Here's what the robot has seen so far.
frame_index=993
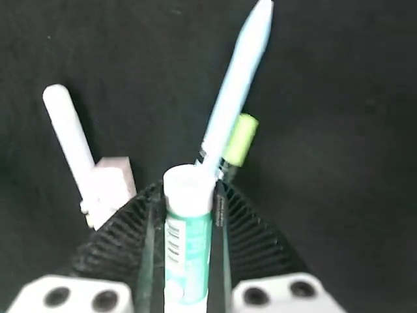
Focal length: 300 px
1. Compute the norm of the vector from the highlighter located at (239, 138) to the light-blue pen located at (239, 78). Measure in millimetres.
31 millimeters
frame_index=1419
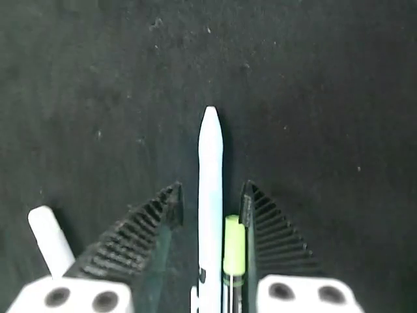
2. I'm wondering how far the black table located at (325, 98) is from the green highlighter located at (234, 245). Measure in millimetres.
78 millimeters
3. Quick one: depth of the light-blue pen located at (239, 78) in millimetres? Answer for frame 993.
135 millimeters
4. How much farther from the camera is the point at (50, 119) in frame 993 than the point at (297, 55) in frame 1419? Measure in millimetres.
29 millimeters
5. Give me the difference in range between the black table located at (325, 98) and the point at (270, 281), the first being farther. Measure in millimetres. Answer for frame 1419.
54 millimeters
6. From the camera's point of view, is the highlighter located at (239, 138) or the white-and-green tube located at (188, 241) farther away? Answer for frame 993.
the highlighter
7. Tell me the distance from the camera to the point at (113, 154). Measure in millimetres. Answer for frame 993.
168 millimeters
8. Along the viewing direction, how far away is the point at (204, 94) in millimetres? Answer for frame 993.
148 millimeters
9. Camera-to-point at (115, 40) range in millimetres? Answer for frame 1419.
143 millimeters
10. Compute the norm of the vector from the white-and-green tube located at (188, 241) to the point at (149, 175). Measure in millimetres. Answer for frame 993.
56 millimeters
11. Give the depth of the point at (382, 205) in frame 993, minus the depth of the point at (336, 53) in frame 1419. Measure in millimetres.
43 millimeters
